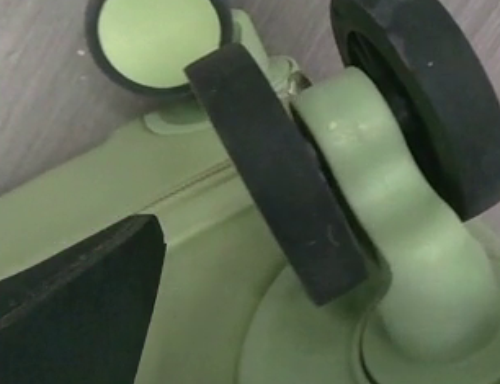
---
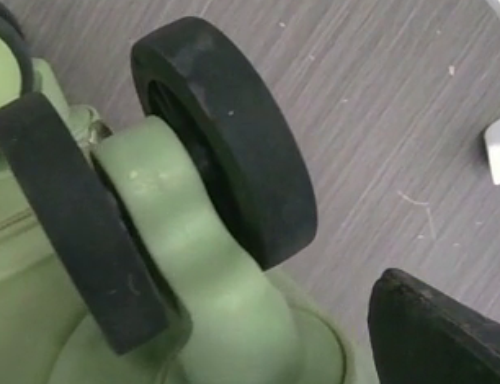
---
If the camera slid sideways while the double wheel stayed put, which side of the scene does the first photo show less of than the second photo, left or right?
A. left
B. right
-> B
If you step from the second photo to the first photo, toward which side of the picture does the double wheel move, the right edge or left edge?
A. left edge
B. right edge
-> B
